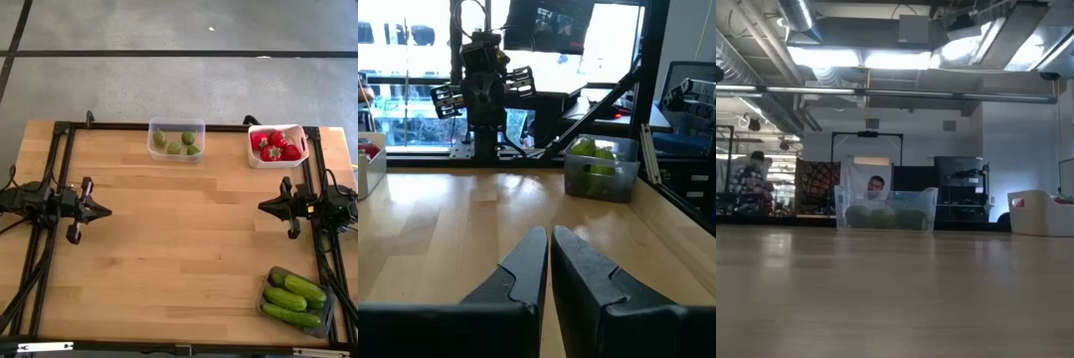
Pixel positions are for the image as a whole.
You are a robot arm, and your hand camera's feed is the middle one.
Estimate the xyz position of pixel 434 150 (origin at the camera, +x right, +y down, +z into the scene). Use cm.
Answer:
(-27.2, -7.5, 83.6)

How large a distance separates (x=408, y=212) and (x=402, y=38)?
10.677ft

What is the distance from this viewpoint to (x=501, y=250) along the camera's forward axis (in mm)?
439

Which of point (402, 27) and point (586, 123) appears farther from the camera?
point (402, 27)

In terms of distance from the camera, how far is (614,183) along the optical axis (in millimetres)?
598

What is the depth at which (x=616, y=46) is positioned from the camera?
3.528m

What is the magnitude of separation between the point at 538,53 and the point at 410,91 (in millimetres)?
2472

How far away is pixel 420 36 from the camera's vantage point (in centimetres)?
321.1

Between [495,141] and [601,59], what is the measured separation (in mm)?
3168

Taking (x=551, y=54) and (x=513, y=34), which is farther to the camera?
(x=551, y=54)

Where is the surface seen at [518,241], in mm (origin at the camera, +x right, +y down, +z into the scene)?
(-27, 89, 462)

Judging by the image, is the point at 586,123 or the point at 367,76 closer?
the point at 586,123

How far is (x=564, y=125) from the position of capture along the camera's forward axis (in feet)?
3.662

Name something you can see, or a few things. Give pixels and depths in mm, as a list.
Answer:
- dark grey basket (602, 168): 594 mm

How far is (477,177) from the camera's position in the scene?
0.700m

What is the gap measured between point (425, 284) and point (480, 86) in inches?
13.87

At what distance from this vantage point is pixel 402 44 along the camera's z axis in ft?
10.533

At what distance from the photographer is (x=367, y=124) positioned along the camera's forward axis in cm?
277.6
